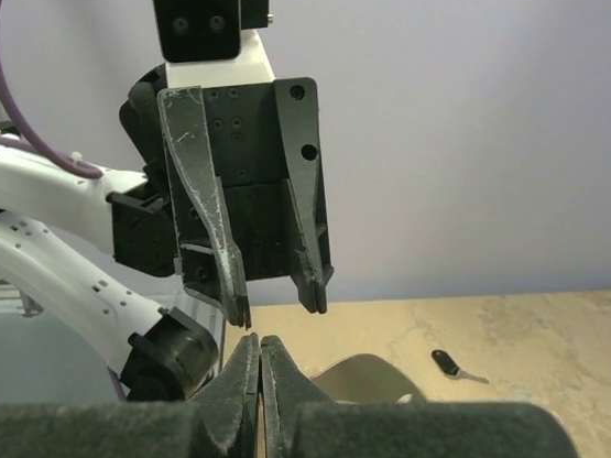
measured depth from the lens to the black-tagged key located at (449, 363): 62.7 cm.
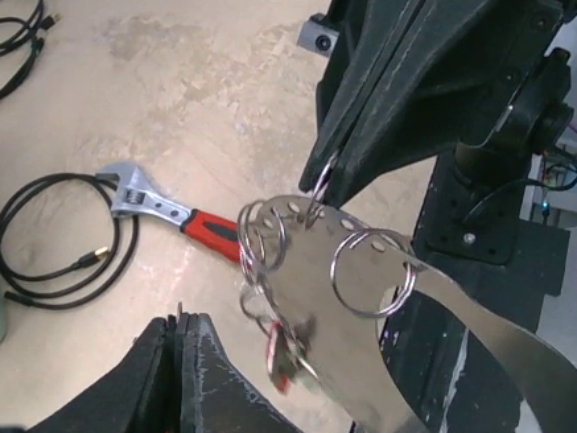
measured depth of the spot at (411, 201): 56.5 cm.
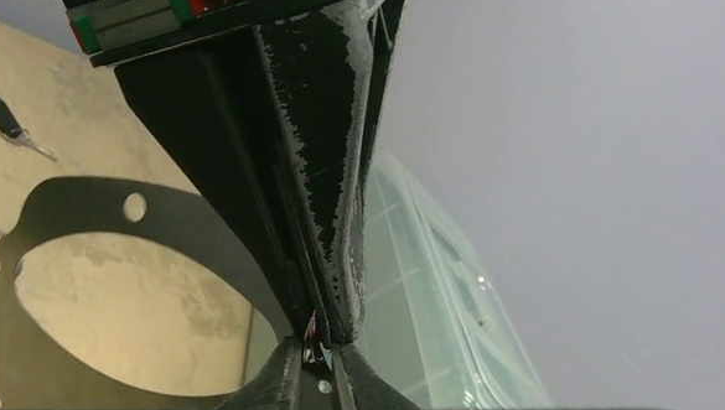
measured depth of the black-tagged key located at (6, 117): 45.4 cm.
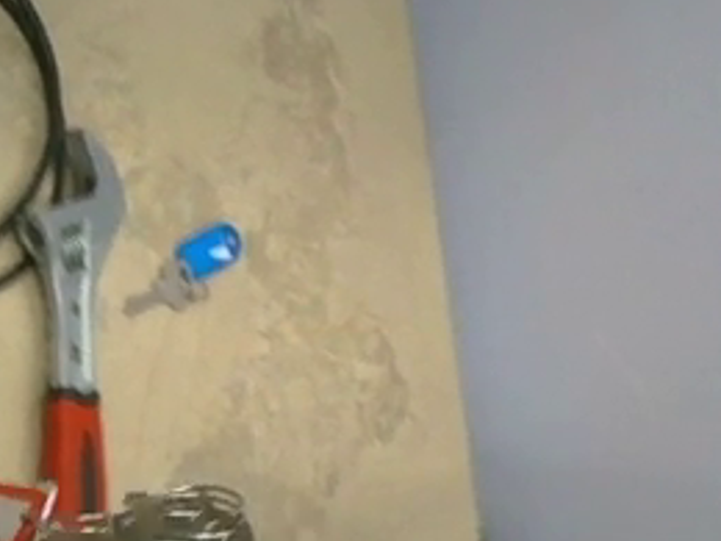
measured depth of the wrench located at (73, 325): 53.2 cm.
